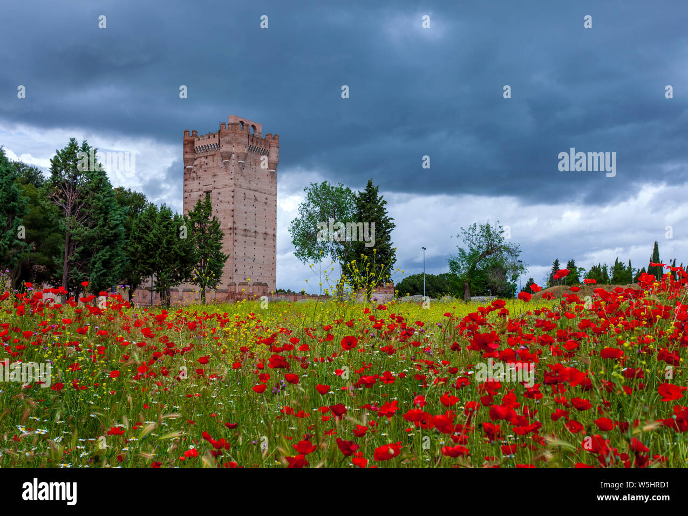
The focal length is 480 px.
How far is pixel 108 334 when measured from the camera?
23.2ft

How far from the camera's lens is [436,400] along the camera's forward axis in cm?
411

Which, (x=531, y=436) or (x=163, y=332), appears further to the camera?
(x=163, y=332)

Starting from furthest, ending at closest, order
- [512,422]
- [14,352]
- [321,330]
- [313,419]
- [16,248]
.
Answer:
[16,248] > [321,330] > [14,352] > [313,419] > [512,422]

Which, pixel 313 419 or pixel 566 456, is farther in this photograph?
pixel 313 419

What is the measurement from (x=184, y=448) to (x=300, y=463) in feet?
6.84

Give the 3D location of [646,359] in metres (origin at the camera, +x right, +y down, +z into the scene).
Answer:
(2.80, 0.94, 4.39)

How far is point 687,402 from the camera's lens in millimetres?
3718

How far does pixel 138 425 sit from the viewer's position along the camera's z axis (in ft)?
12.4

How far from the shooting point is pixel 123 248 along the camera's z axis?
37.5 meters

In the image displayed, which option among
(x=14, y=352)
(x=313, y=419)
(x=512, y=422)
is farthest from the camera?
(x=14, y=352)

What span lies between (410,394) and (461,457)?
2034mm

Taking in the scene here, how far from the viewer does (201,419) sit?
4193 mm

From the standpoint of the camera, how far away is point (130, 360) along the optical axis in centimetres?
502

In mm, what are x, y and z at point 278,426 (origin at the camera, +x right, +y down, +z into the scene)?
(-500, 1276, 3617)

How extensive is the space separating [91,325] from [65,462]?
186 inches

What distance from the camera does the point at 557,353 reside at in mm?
3925

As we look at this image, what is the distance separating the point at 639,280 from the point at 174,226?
3247cm

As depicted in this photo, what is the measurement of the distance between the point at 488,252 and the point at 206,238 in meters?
31.1

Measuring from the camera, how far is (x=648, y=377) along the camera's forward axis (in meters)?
3.98

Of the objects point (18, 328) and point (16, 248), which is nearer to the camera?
point (18, 328)

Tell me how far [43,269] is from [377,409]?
43611 mm

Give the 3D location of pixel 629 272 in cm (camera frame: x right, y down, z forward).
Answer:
(2766, 143, 4595)
